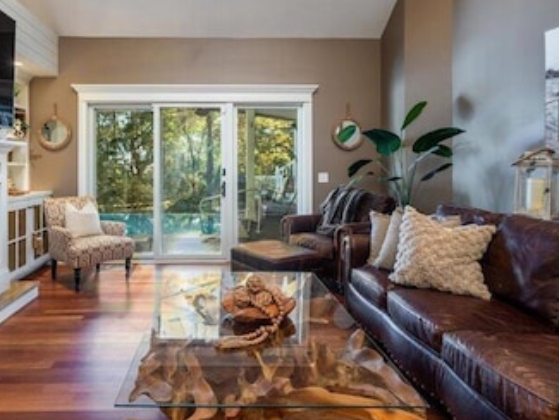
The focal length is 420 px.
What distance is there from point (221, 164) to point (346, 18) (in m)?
2.33

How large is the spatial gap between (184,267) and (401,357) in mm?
2998

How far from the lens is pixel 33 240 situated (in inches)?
173

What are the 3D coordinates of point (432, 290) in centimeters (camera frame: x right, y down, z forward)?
(88, 45, 274)

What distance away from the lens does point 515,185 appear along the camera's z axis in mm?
3494

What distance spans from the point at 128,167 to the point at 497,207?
3.96 m

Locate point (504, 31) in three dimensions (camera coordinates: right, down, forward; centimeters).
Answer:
(182, -150, 360)

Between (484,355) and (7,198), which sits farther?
(7,198)

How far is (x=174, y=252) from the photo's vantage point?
17.3 ft

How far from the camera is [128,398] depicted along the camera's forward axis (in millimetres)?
1585

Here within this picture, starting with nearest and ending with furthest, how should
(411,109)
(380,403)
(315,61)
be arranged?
(380,403)
(411,109)
(315,61)

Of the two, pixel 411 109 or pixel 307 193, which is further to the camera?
pixel 307 193

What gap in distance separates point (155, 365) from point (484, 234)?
2.06 metres

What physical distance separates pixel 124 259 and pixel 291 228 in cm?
184

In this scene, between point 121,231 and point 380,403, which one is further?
point 121,231

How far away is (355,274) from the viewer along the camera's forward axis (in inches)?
130

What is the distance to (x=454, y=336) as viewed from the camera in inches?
83.5

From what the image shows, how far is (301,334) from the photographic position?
7.36ft

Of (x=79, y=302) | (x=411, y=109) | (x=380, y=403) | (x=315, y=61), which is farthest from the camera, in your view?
(x=315, y=61)

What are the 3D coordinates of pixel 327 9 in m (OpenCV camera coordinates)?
(0.53, -2.37, 4.79)

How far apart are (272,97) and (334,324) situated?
3434 millimetres

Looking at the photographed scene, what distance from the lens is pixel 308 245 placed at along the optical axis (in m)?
4.30

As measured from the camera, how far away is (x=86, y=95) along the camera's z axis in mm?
4763
